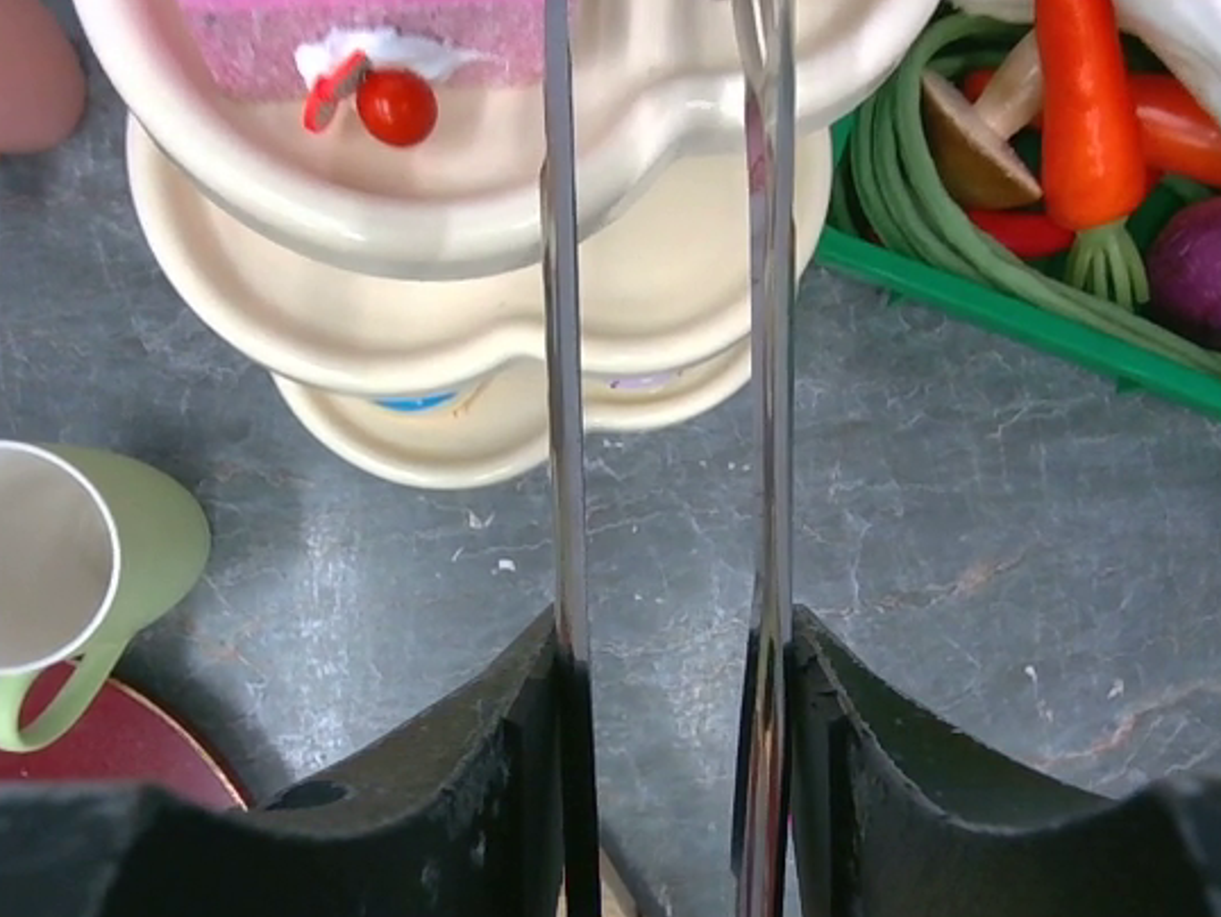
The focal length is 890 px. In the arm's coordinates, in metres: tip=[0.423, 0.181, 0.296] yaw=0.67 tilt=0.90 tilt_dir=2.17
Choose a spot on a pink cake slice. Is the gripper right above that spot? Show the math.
Pink cake slice: pixel (352, 17)
Going straight down, the gripper lands at: (627, 563)
Offset right in the picture ≈ -0.054 m
Offset up in the picture ≈ 0.101 m
Picture right, in the arm's axes = (cos(yaw), sin(yaw)) = (cos(0.67), sin(0.67)) = (0.784, 0.621)
Picture up, in the arm's axes = (-sin(yaw), cos(yaw)) = (-0.621, 0.784)
Move = offset right × picture right + offset up × picture up = -0.054 × (0.784, 0.621) + 0.101 × (-0.621, 0.784) = (-0.105, 0.046) m
New position = tip + move = (0.423, 0.181) + (-0.105, 0.046) = (0.318, 0.227) m
Length of the move = √((-0.105)² + 0.046²) = 0.115 m
Lined up (within 0.02 m)? 0.115 ≥ 0.02, so no
